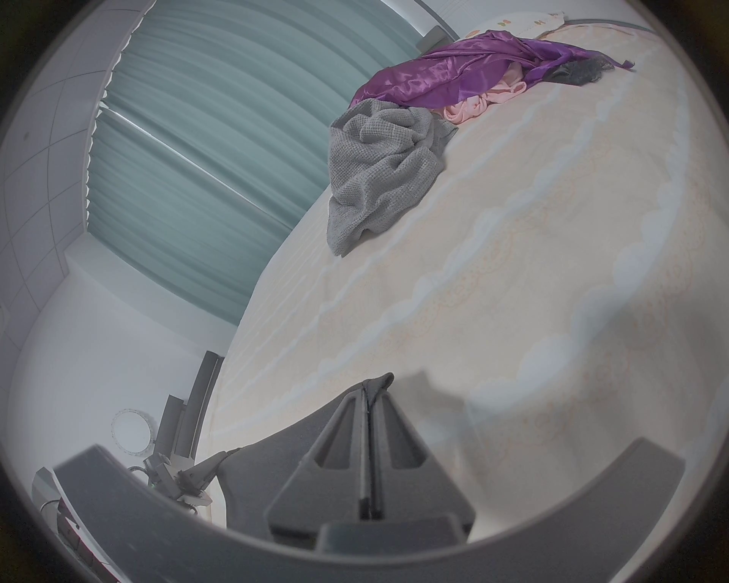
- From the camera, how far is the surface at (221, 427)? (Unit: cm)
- It's 37 centimetres away.
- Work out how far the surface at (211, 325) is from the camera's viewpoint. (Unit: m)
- Roughly 2.03 metres from the viewpoint.
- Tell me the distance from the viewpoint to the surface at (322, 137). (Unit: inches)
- I'd estimate 42 inches.
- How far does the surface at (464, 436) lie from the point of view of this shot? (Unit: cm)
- I'd estimate 7 centimetres.
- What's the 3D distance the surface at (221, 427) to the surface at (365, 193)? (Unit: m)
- Close to 0.61 metres.
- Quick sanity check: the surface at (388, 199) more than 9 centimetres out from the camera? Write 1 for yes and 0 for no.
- 1
